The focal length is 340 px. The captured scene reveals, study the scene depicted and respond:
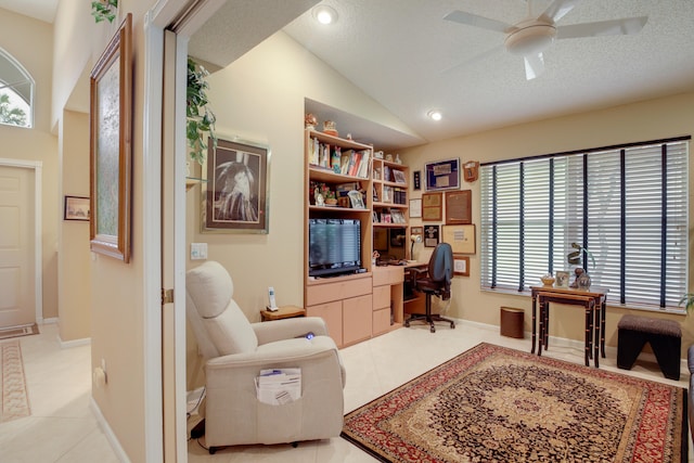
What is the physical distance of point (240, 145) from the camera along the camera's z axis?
2711 mm

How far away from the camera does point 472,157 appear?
4395mm

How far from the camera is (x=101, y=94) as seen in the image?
1.92 meters

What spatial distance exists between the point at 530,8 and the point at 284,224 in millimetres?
2334

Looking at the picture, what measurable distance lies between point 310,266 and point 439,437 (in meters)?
1.87

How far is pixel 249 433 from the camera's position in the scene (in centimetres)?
182

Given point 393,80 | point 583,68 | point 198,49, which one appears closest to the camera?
point 198,49

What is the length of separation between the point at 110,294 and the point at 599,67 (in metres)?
4.07

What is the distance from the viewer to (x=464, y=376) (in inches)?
112

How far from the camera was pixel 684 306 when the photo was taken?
10.2 ft

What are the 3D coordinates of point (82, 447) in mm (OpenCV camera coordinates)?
(-1512, 1236, 1924)

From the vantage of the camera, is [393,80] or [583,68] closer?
[583,68]

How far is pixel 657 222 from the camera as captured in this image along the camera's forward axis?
324 cm

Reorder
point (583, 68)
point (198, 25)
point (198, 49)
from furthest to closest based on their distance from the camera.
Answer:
point (583, 68) → point (198, 49) → point (198, 25)

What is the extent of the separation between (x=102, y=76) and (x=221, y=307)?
1.46m

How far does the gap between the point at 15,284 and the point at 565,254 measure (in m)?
6.60

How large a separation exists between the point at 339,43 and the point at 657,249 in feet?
11.9

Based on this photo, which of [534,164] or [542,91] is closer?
[542,91]

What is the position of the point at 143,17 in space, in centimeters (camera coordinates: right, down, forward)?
(-88, -92, 145)

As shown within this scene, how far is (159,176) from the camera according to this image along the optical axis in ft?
4.65

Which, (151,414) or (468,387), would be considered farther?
(468,387)

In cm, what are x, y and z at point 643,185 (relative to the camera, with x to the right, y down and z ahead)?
(293, -45, 332)

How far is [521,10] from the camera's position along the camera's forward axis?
8.06 ft
